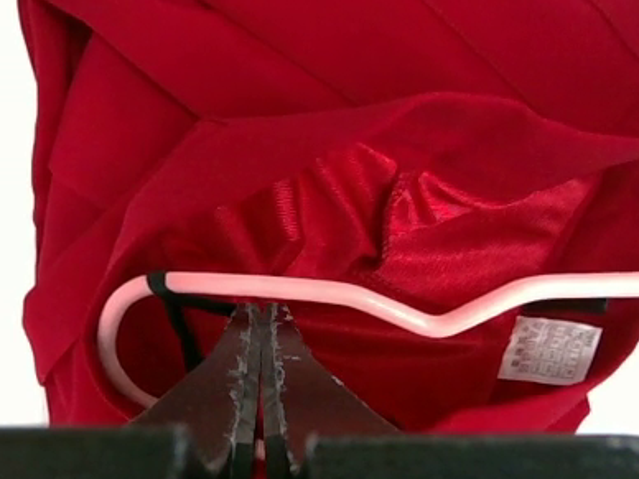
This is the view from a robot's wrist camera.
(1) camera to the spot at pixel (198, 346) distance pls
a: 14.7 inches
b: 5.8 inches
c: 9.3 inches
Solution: c
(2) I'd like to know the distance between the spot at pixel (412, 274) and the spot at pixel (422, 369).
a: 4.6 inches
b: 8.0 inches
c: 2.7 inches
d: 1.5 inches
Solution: d
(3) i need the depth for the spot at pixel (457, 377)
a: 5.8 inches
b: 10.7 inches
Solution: b
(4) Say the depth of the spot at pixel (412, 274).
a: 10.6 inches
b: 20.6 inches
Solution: a
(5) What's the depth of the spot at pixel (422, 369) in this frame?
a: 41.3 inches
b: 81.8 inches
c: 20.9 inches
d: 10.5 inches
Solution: d
